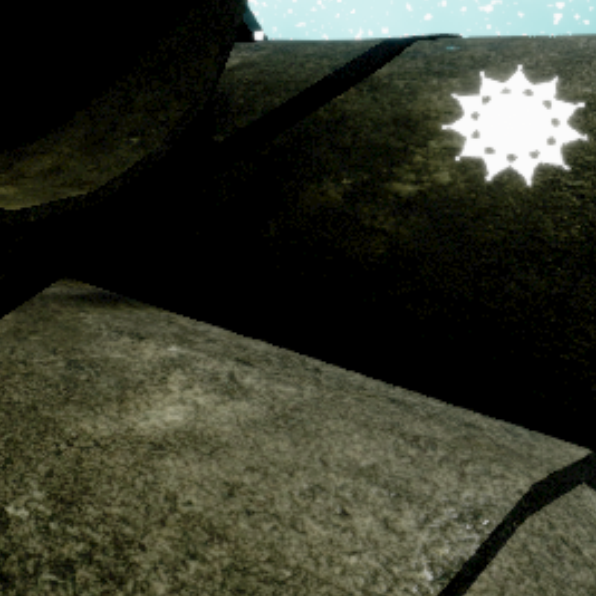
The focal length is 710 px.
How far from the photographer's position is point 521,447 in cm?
127

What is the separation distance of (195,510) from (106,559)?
14cm

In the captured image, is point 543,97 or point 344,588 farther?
point 543,97

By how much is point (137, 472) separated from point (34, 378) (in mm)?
391

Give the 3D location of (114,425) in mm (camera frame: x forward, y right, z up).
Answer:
(1184, -316, -219)

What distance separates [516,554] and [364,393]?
46cm

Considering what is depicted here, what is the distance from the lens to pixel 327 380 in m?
1.48

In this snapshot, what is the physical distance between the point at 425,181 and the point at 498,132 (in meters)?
1.29

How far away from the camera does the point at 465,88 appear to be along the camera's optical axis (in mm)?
2343

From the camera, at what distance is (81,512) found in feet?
3.35

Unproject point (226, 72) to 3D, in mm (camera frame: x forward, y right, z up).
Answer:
(2932, -304, 911)

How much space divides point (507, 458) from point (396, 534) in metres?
0.30

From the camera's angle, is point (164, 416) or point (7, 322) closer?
point (164, 416)

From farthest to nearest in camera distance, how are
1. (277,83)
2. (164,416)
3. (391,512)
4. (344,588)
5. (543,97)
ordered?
(277,83) → (164,416) → (391,512) → (543,97) → (344,588)

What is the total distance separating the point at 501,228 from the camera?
2036 millimetres

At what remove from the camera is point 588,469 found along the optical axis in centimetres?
136

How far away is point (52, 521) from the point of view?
3.33 ft

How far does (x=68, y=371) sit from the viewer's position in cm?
137

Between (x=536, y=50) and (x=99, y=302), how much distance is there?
161cm

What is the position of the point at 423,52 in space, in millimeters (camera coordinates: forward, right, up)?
(2645, 417, 855)

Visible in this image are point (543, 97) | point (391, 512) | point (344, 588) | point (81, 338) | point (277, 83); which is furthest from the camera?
point (277, 83)

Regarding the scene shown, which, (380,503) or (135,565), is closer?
(135,565)

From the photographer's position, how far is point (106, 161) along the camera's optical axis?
2251 millimetres
